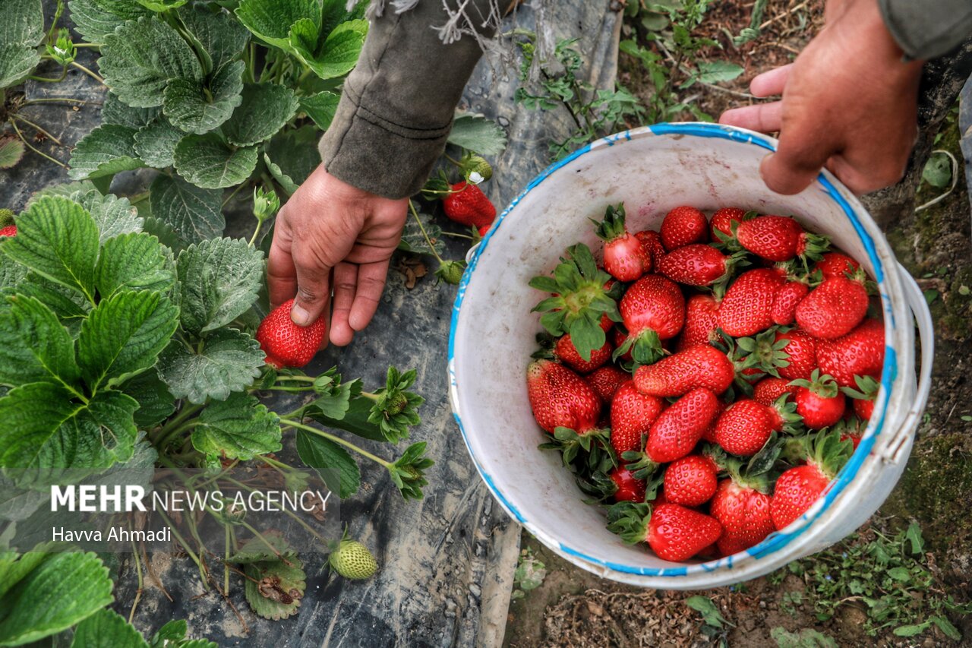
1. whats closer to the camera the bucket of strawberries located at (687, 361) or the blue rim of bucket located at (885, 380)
the blue rim of bucket
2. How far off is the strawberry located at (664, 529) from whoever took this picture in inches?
24.5 inches
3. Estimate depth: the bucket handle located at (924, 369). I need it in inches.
21.7 inches
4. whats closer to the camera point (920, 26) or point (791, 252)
point (920, 26)
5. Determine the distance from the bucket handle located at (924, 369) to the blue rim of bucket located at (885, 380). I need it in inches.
1.1 inches
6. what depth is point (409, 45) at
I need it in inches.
23.8 inches
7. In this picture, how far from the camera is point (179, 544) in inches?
27.2 inches
